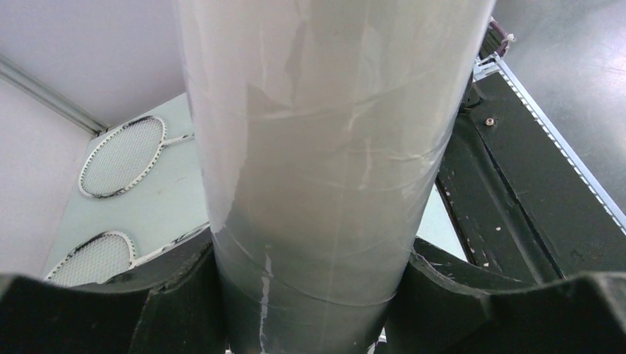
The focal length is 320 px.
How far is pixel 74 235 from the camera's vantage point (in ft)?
1.994

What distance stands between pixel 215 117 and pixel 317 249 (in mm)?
34

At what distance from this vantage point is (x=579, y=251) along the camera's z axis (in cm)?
27.2

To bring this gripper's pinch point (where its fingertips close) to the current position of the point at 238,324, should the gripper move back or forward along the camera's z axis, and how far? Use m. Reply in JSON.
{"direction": "back", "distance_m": 0.055}

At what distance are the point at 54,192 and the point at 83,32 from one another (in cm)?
34.7

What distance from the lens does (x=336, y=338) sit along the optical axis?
8.7 cm

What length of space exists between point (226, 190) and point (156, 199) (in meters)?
0.552

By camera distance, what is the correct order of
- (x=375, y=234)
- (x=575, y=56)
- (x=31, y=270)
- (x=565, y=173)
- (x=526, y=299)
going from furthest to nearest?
(x=31, y=270) > (x=575, y=56) > (x=565, y=173) > (x=375, y=234) > (x=526, y=299)

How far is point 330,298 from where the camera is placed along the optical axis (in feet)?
0.254

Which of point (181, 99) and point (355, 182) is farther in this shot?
point (181, 99)

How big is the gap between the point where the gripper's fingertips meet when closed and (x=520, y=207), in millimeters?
261

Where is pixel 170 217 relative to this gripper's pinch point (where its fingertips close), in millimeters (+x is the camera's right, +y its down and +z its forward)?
(-233, 48, 366)

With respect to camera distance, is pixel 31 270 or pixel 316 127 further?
pixel 31 270

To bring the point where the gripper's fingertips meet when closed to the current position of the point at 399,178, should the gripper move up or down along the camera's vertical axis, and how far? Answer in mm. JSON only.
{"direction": "up", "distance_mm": 18}

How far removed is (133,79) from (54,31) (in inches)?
6.26

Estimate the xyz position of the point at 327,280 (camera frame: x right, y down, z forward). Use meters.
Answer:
(0.003, 0.024, 0.074)

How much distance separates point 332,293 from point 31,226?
792 millimetres

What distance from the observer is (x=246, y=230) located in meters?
0.071

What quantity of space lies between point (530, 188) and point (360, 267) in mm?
314

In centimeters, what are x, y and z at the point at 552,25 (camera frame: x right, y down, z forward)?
(30.6, -19.7, 40.6)

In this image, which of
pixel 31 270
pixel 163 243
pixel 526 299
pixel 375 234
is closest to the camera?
pixel 526 299

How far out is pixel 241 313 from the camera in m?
0.090

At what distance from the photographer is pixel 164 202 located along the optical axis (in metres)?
0.541

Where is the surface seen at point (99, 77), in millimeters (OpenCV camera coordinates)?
(-497, -230, 722)

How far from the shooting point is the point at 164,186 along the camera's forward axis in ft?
1.841

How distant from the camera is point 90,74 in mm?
715

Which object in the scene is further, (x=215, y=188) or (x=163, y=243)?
(x=163, y=243)
